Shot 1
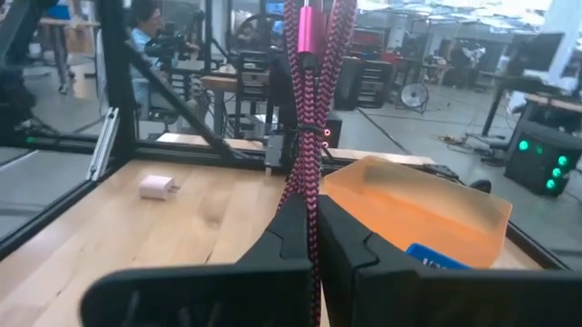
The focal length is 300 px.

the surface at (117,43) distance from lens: 0.54 m
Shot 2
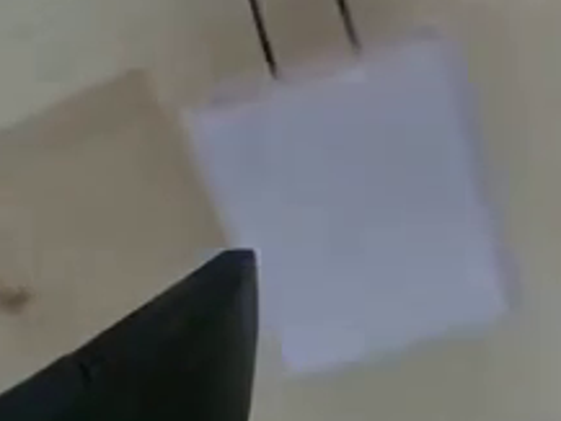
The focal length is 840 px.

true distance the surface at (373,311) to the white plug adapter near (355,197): 0.02 m
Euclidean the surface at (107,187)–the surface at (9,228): 0.02 m
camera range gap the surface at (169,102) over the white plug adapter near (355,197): 0.02 m
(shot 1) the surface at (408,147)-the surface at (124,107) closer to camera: The surface at (124,107)
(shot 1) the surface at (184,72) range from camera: 1.90 m
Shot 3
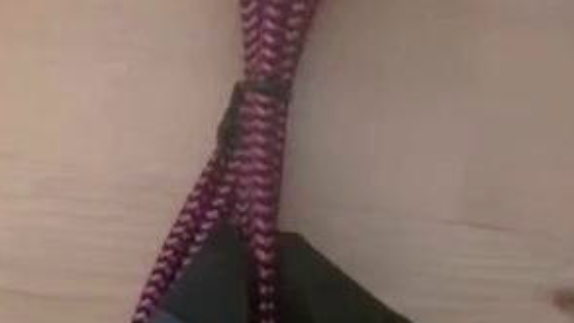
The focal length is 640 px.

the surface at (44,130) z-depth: 0.11 m
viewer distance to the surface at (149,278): 0.10 m
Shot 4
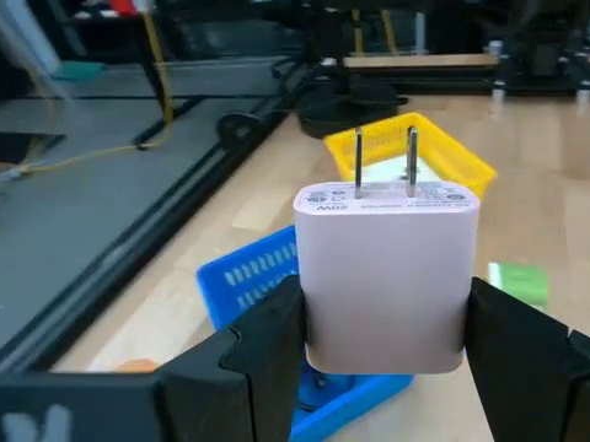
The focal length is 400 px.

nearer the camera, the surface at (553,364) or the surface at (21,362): The surface at (553,364)
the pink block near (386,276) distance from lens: 0.09 m
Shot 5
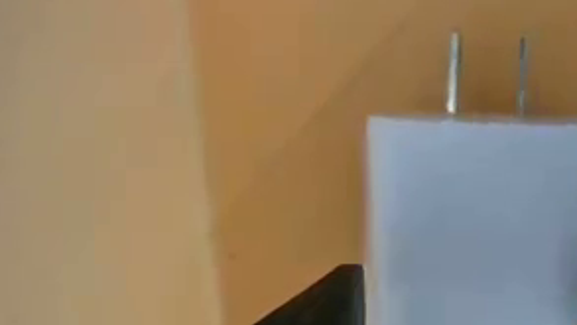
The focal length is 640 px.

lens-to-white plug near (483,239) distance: 0.10 m
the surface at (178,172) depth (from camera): 0.15 m
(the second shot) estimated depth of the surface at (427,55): 0.11 m
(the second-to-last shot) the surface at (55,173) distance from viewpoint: 2.81 m
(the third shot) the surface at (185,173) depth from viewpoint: 0.11 m
